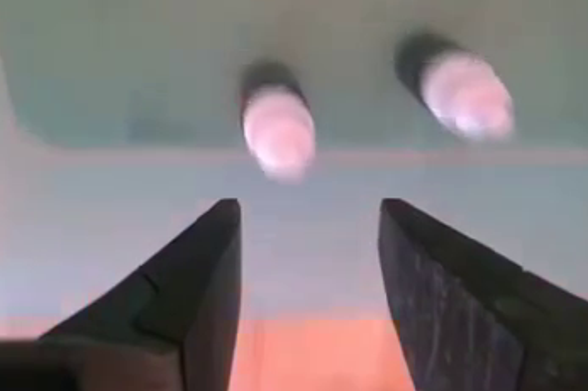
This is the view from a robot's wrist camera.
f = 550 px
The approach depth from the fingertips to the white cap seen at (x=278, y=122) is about 2.5 centimetres.
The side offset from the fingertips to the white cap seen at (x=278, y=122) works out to 0.4 centimetres to the left.
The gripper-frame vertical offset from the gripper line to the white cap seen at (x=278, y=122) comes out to 1.4 centimetres up.
